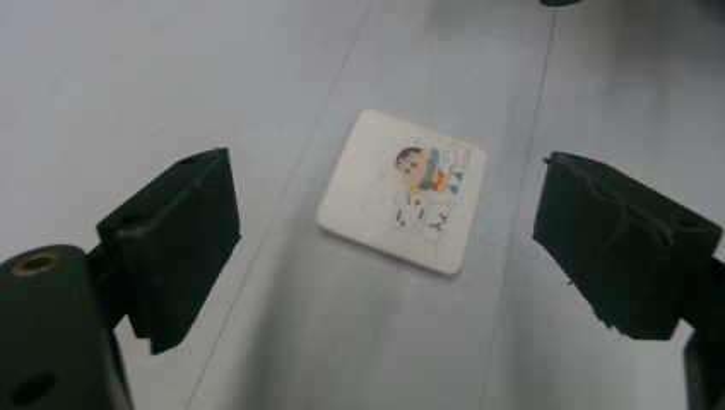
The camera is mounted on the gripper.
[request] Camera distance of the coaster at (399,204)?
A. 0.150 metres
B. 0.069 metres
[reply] A.
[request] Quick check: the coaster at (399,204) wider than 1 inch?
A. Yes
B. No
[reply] A.
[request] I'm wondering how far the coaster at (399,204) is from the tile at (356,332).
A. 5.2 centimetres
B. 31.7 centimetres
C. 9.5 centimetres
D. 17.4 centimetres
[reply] A.
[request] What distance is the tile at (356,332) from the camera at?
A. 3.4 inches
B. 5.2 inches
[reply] B.
